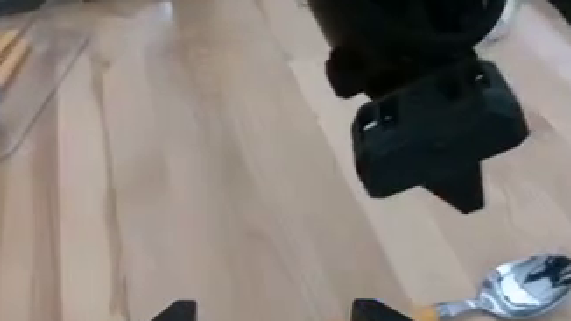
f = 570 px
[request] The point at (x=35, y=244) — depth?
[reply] 420 millimeters
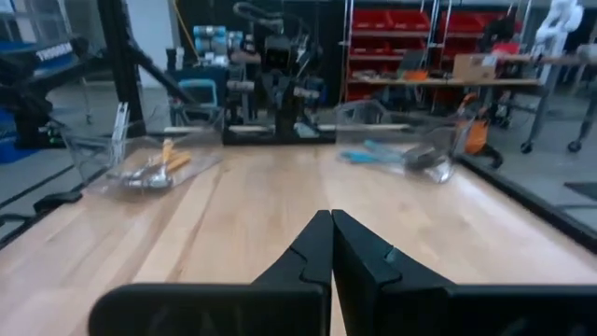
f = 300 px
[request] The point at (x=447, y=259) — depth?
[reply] 354 millimeters
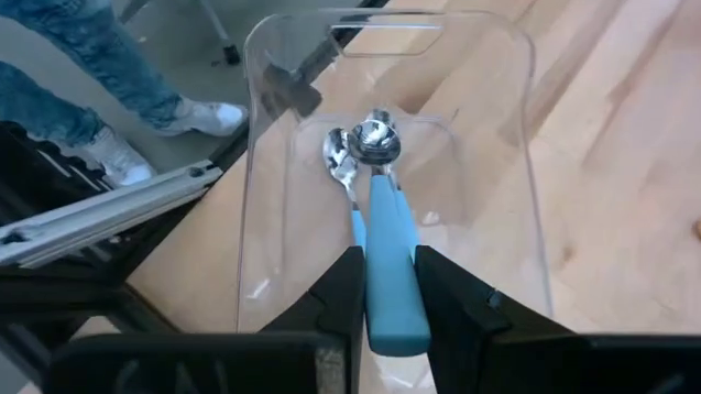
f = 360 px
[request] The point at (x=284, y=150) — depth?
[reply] 303 millimeters
